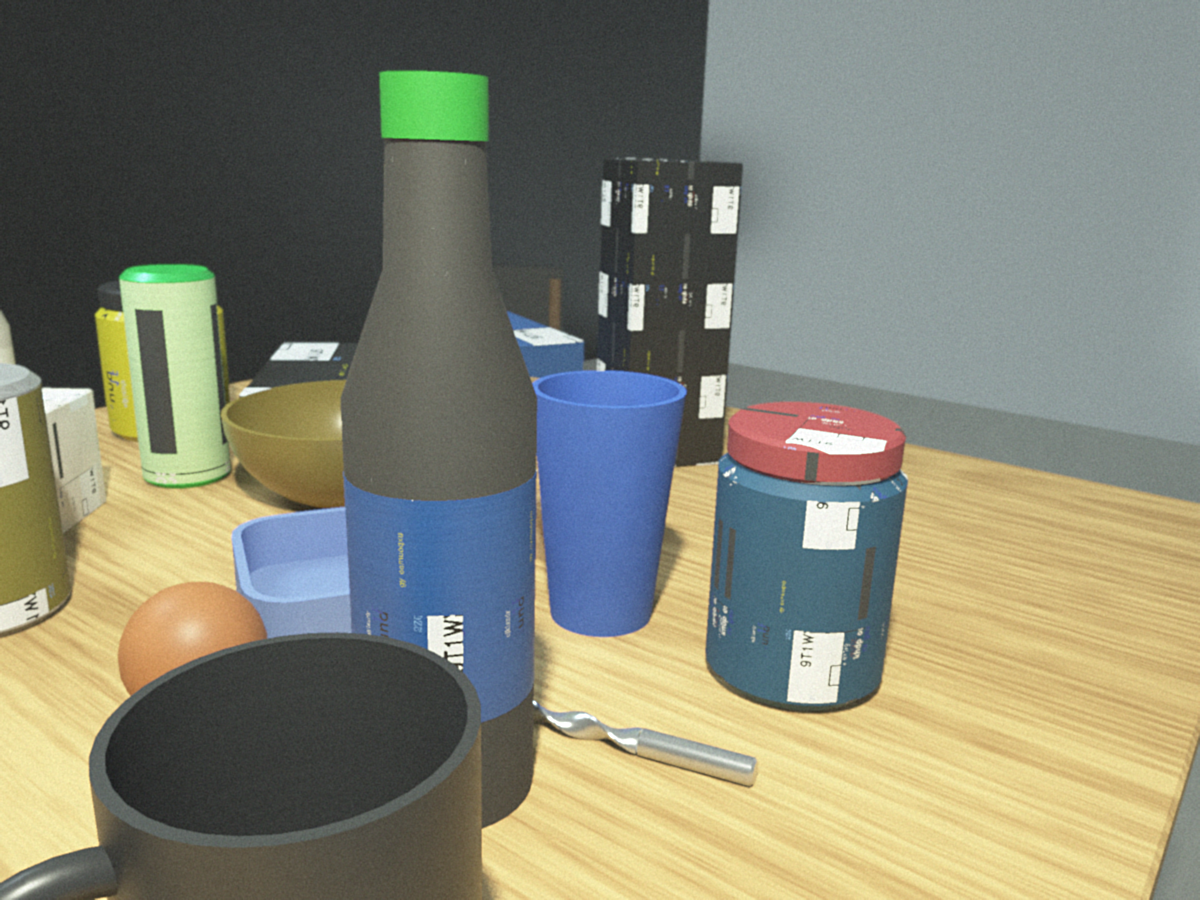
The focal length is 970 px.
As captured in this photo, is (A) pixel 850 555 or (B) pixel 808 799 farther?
(A) pixel 850 555

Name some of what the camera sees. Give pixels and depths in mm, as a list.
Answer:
- bottle (445, 428): 273 mm

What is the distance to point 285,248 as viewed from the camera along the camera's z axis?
3.984 metres

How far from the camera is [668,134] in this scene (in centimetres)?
546.4

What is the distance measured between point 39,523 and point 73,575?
68 millimetres

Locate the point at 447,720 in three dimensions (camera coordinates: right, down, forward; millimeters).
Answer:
(-37, 66, 239)

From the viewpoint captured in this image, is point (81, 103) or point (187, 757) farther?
point (81, 103)

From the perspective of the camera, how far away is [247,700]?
0.806ft

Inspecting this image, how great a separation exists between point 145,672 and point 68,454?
0.822 ft

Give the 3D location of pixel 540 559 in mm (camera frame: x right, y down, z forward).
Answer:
(-32, 59, 524)

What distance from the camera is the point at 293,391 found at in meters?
0.648

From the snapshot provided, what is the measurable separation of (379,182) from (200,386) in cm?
386.4

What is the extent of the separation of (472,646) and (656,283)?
389mm

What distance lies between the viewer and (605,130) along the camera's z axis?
5112mm

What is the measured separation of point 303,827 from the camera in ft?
0.864

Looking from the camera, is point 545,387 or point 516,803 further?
point 545,387

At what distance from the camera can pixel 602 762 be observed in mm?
353

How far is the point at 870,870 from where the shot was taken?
30.4 centimetres
